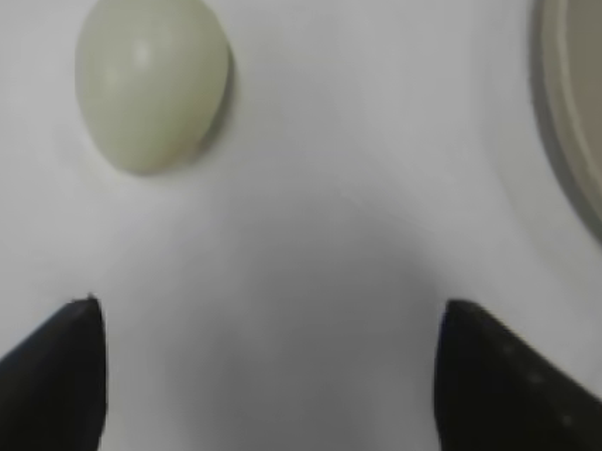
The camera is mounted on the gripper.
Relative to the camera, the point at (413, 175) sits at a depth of 24.5 centimeters.
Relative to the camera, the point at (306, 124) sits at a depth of 23.7 centimeters.
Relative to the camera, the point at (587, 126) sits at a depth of 25.2 centimeters.
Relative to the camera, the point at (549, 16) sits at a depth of 24.7 centimeters.
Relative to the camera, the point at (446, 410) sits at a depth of 11.9 centimeters.
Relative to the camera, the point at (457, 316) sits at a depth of 11.5 centimeters.
